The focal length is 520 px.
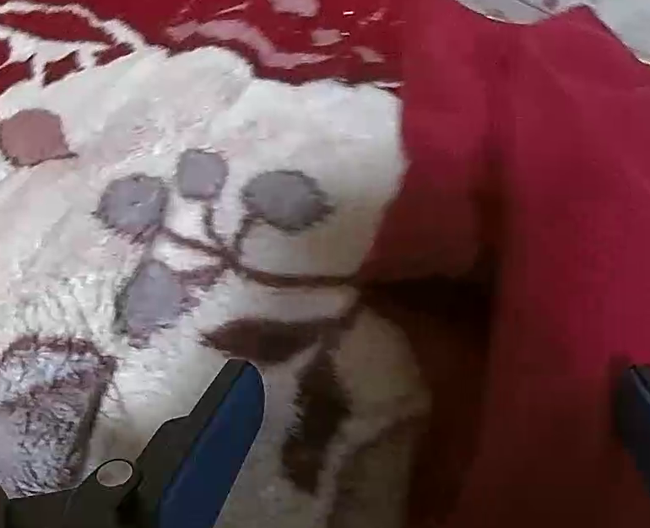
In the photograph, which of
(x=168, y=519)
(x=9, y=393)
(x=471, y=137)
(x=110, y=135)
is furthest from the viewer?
(x=110, y=135)

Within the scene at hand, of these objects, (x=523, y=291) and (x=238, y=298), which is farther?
(x=238, y=298)

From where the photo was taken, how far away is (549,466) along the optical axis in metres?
0.102

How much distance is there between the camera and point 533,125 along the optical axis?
14.7cm

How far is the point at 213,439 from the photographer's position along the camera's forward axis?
93mm

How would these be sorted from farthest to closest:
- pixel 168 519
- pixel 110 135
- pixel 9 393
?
pixel 110 135, pixel 9 393, pixel 168 519

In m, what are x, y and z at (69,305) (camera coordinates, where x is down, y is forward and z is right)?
(0.012, 0.134, -0.073)

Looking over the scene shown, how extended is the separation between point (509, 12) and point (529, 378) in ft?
0.840

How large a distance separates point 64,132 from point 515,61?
0.181 metres

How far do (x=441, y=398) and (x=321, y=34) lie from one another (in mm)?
178

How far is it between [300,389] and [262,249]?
0.147 ft

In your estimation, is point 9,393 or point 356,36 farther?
point 356,36

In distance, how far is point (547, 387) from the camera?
0.352 ft

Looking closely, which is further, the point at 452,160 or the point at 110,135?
the point at 110,135

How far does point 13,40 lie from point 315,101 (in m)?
0.184

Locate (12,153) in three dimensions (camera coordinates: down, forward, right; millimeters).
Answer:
(-43, 187, -134)

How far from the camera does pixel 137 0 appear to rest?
251mm

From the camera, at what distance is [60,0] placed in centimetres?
24.4

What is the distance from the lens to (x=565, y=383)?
10.7cm

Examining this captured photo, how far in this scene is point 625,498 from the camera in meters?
0.095

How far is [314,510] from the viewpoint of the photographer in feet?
0.376

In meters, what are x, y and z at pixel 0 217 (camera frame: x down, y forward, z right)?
(-0.015, 0.166, -0.123)

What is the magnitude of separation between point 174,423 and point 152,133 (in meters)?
0.110
